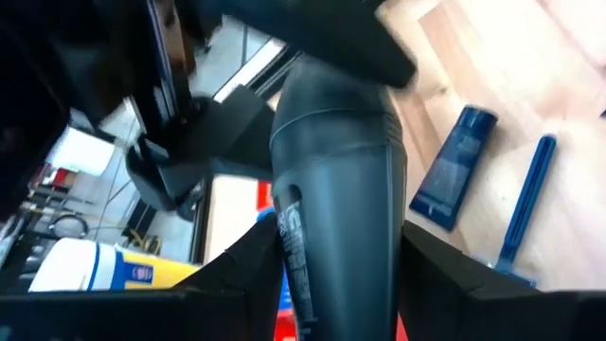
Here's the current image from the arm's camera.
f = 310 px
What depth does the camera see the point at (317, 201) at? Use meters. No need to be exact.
About 0.08 meters
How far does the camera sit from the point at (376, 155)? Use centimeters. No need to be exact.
About 8 centimeters
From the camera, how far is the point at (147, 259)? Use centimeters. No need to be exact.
About 35 centimeters
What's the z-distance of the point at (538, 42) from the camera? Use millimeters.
About 261 millimeters
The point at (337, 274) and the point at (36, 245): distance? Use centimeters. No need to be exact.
About 322 centimeters
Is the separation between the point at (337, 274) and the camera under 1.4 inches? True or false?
False
